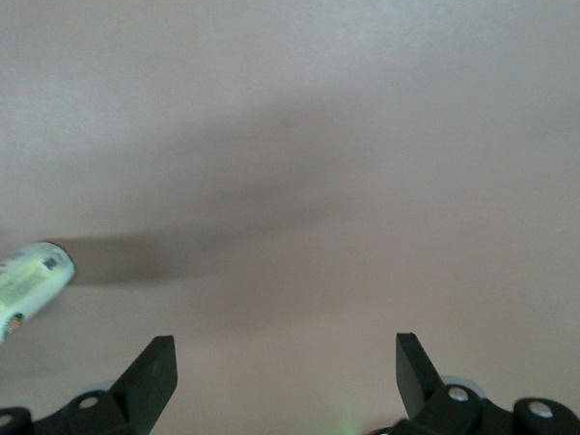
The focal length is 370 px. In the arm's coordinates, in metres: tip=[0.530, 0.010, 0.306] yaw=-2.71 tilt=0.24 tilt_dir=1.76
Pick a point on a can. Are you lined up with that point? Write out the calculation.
Can: pixel (40, 270)
Going straight down, the gripper lands at: (314, 166)
Gap right in the image ≈ -0.337 m
Gap up in the image ≈ -0.120 m
Image right, in the arm's axes = (cos(yaw), sin(yaw)) = (cos(-2.71), sin(-2.71)) = (-0.908, -0.418)
Image up, in the arm's axes = (-sin(yaw), cos(yaw)) = (0.418, -0.908)
Move = gap right * image right + gap up * image up = -0.337 * (-0.908, -0.418) + (-0.120) * (0.418, -0.908) = (0.256, 0.250) m
Goal = tip + move = (0.530, 0.010) + (0.256, 0.250) = (0.786, 0.260) m
Distance to move = sqrt(0.256^2 + 0.250^2) = 0.358 m
Lined up (within 0.02 m)? 0.358 >= 0.02, so no
